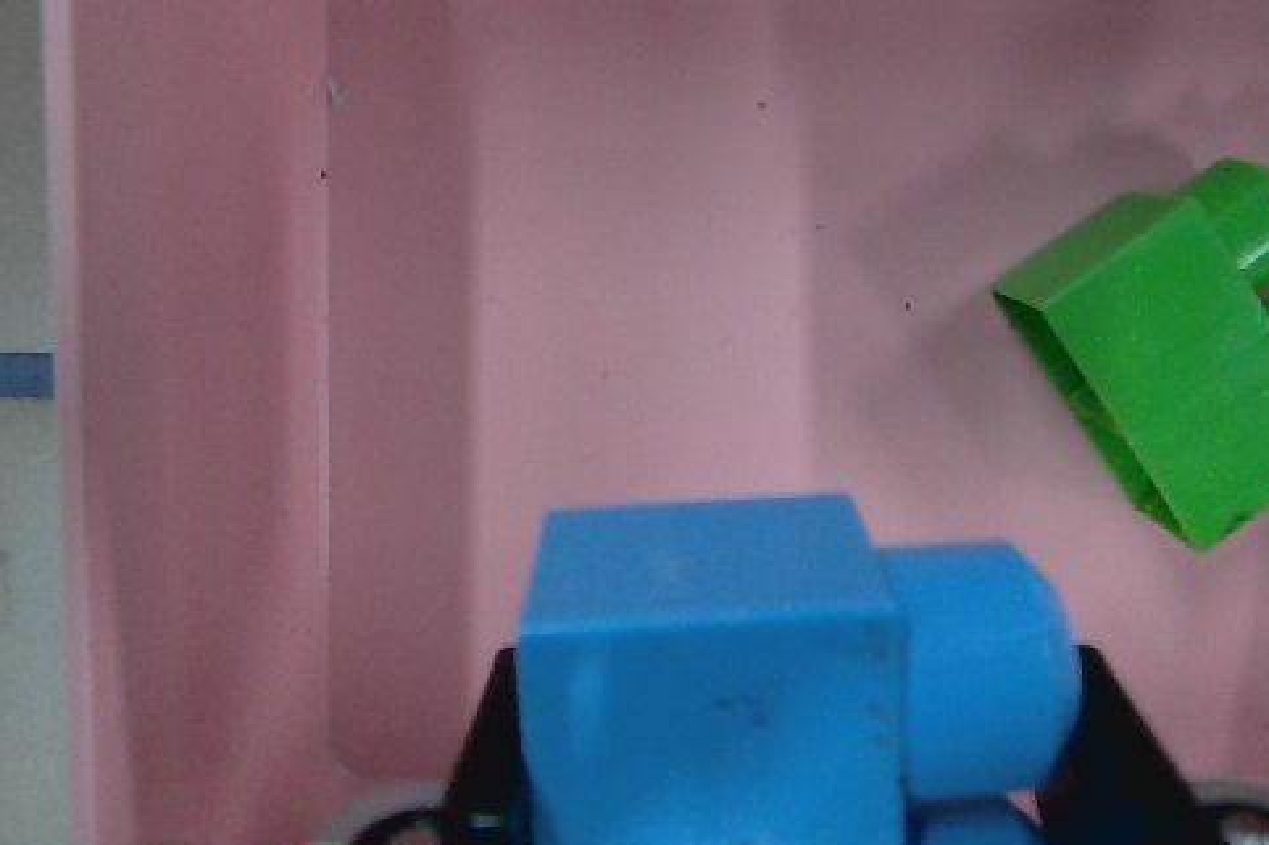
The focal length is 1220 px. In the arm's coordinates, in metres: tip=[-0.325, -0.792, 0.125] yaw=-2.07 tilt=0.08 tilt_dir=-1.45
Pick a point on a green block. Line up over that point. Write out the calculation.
Green block: pixel (1204, 385)
Where the gripper would land: (812, 695)
Error right in the image ≈ 0.090 m
Error up in the image ≈ 0.024 m
Image right, in the arm's axes = (cos(yaw), sin(yaw)) = (cos(-2.07), sin(-2.07)) = (-0.479, -0.878)
Image up, in the arm's axes = (-sin(yaw), cos(yaw)) = (0.878, -0.479)
Move = error right × image right + error up × image up = 0.090 × (-0.479, -0.878) + 0.024 × (0.878, -0.479) = (-0.022, -0.091) m
Goal = tip + move = (-0.325, -0.792) + (-0.022, -0.091) = (-0.347, -0.883) m
Length of the move = √((-0.022)² + (-0.091)²) = 0.094 m
Lined up to begin with (within 0.02 m)? 0.094 ≥ 0.02, so no
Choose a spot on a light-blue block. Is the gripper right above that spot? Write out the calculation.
Light-blue block: pixel (706, 646)
Where the gripper would land: (812, 695)
Error right in the image ≈ -0.014 m
Error up in the image ≈ 0.020 m
Image right, in the arm's axes = (cos(yaw), sin(yaw)) = (cos(-2.07), sin(-2.07)) = (-0.479, -0.878)
Image up, in the arm's axes = (-sin(yaw), cos(yaw)) = (0.878, -0.479)
Move = error right × image right + error up × image up = -0.014 × (-0.479, -0.878) + 0.020 × (0.878, -0.479) = (0.024, 0.003) m
Goal = tip + move = (-0.325, -0.792) + (0.024, 0.003) = (-0.301, -0.789) m
Length of the move = √(0.024² + 0.003²) = 0.024 m
Lined up (within 0.02 m)? 0.024 ≥ 0.02, so no
